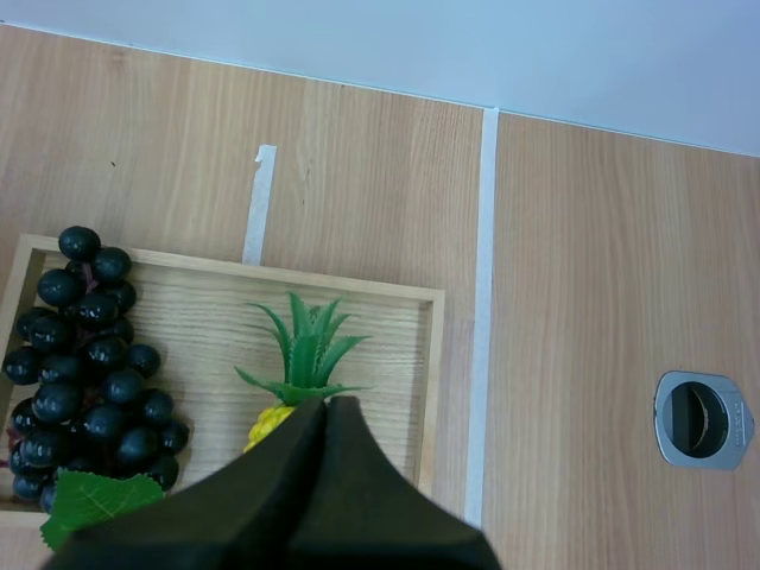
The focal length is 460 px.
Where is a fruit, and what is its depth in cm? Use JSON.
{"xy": [59, 287], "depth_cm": 25.0}
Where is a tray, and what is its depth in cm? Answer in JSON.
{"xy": [191, 311], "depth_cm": 29.5}
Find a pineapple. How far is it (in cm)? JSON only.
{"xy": [312, 353], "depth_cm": 24.1}
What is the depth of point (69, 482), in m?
0.215
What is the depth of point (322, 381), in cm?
25.2
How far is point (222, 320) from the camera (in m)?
0.298
